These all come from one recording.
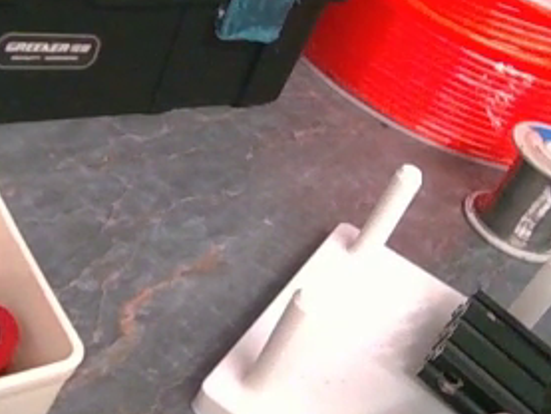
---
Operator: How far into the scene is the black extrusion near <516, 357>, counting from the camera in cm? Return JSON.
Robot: {"result_cm": 38.0}
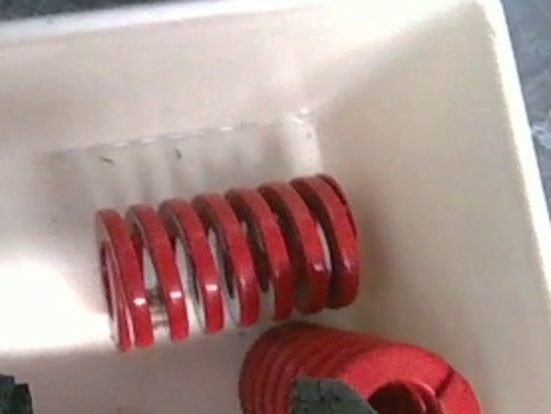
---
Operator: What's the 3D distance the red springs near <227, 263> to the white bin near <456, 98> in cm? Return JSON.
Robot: {"result_cm": 5.4}
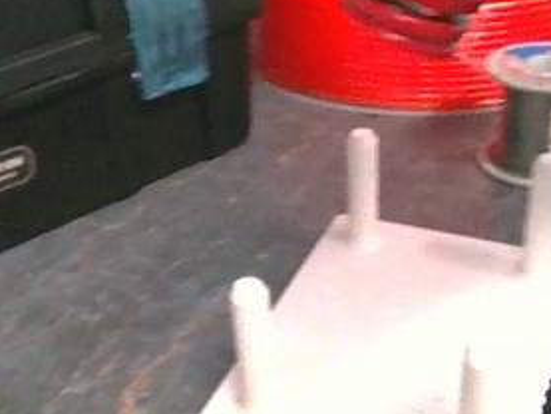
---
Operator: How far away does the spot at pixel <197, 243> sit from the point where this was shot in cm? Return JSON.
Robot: {"result_cm": 43.4}
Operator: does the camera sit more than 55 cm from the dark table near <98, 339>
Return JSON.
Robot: {"result": false}
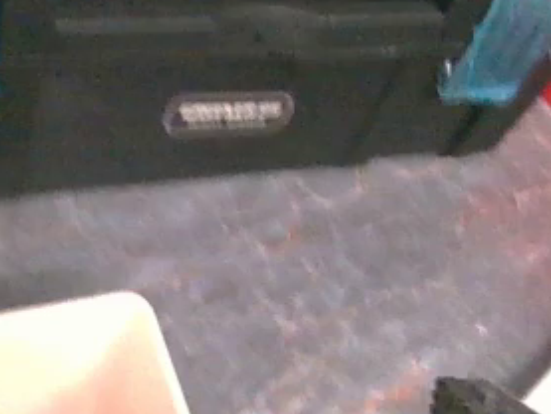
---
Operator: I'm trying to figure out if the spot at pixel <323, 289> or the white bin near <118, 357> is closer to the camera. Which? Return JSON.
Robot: {"result": "white bin near <118, 357>"}
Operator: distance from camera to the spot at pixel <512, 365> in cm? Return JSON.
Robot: {"result_cm": 37.3}
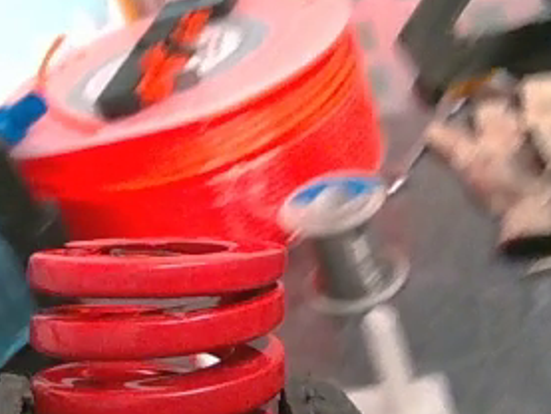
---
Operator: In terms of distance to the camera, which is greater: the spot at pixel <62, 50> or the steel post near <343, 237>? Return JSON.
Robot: {"result": "spot at pixel <62, 50>"}
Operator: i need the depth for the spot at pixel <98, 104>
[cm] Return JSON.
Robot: {"result_cm": 55.0}
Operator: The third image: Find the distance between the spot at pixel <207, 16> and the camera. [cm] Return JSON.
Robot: {"result_cm": 44.3}
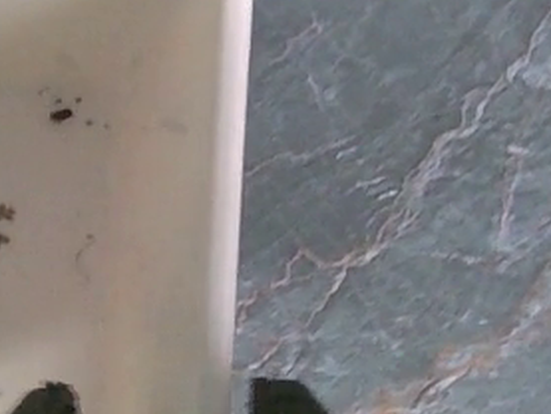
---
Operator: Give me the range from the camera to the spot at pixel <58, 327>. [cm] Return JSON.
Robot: {"result_cm": 14.1}
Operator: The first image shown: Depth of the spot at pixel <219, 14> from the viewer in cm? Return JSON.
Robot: {"result_cm": 44.7}
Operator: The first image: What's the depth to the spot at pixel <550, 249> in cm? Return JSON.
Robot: {"result_cm": 53.3}
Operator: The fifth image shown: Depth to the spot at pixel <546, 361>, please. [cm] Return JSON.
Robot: {"result_cm": 41.4}
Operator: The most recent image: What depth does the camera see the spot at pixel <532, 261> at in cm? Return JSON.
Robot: {"result_cm": 16.9}
